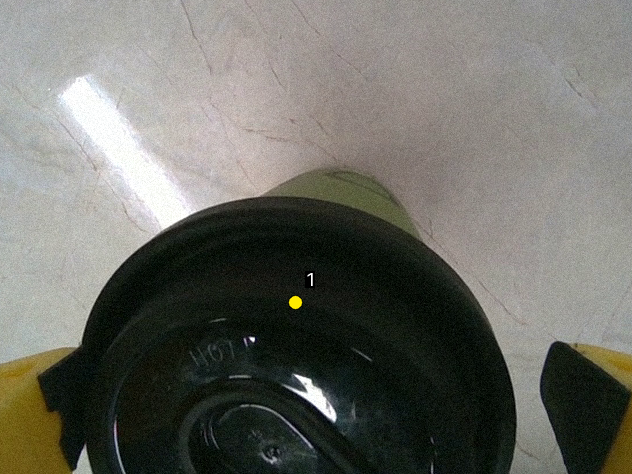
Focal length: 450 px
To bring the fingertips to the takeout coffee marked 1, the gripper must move 0 centimeters to the left, 3 centimeters up and 1 centimeter back.
